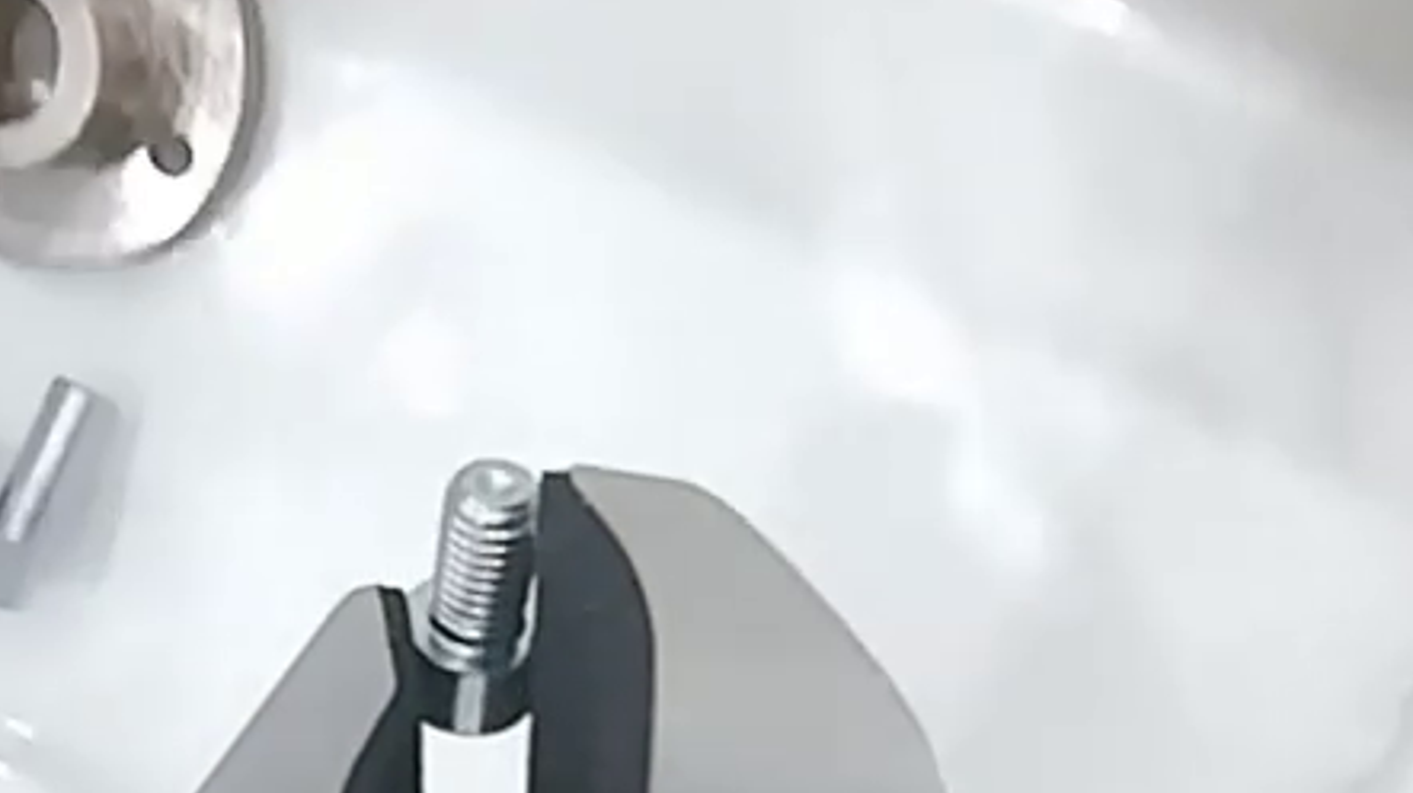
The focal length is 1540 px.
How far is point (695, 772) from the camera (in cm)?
9.5
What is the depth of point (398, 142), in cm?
21.4
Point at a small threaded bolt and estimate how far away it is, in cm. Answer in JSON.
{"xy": [487, 529], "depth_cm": 11.7}
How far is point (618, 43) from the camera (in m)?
0.206
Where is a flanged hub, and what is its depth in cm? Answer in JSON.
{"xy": [65, 55], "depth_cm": 20.0}
